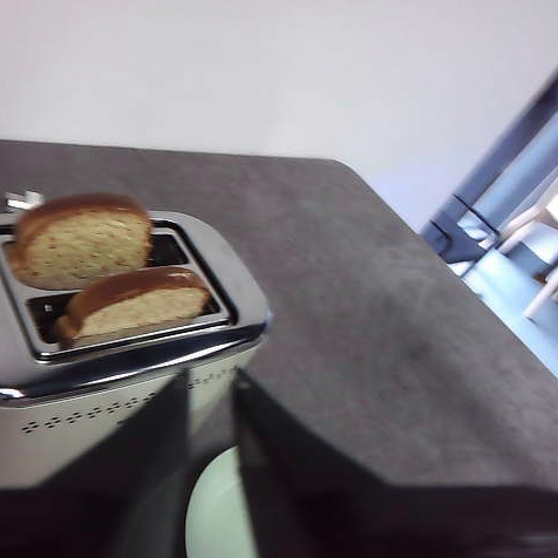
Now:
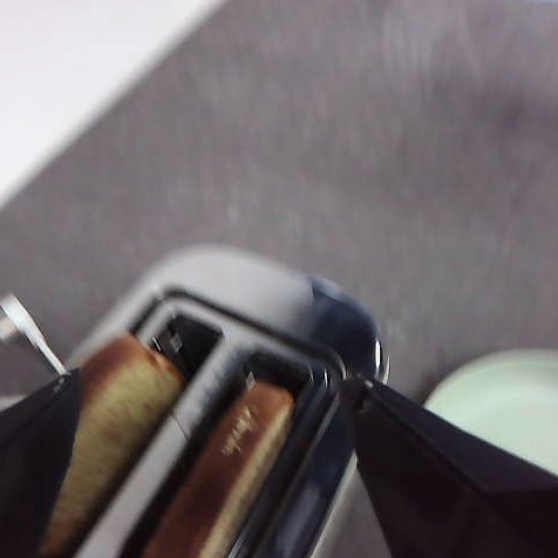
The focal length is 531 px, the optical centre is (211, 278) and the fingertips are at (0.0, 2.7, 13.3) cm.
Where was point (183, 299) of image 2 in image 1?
[178, 234]
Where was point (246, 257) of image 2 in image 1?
[227, 244]
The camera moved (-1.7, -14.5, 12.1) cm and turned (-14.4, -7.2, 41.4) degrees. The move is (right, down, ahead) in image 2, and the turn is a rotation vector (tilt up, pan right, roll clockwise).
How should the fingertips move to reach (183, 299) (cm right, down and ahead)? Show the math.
Match in image 1: (178, 234)
Lens distortion: small
With the camera's turn undone = (178, 234) rotated by (14.4, 7.2, -41.4) degrees = (170, 117)
Shift in y = 117 - 299 = -182 px
Pixels from centre = 117 - 278 = -161 px
Depth = (focal length * move down - pixels from centre * move ahead) / shift = (531 * (-14.5) - (-161) * 12.1) / (-182) = (-7699.5 - (-1948.1)) / (-182) = -5751.4 / (-182) = 31.6 cm
Right of the camera = (x - centre x) * depth / focal length = (183 - 211) * 31.6 / 531 = -1.7 cm
Down from the camera = (y - centre y) * depth / focal length = (299 - 278) * 31.6 / 531 = 1.2 cm
Offset = (right, down, depth) - fingertips = (-1.7, 1.2, 31.6) - (0.0, 2.7, 13.3) = (-1.7, -1.5, 18.3) cm
Would the fingertips close on that exact spot? no
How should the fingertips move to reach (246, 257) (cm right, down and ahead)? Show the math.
Match in image 1: (227, 244)
Lens distortion: small
With the camera's turn undone = (227, 244) rotated by (14.4, 7.2, -41.4) degrees = (215, 89)
Shift in y = 89 - 257 = -168 px
Pixels from centre = 89 - 278 = -189 px
Depth = (focal length * move down - pixels from centre * move ahead) / shift = (531 * (-14.5) - (-189) * 12.1) / (-168) = (-7699.5 - (-2286.9)) / (-168) = -5412.6 / (-168) = 32.2 cm
Right of the camera = (x - centre x) * depth / focal length = (246 - 211) * 32.2 / 531 = 2.1 cm
Down from the camera = (y - centre y) * depth / focal length = (257 - 278) * 32.2 / 531 = -1.3 cm
Offset = (right, down, depth) - fingertips = (2.1, -1.3, 32.2) - (0.0, 2.7, 13.3) = (2.1, -4.0, 18.9) cm
Would the fingertips close on that exact spot? no
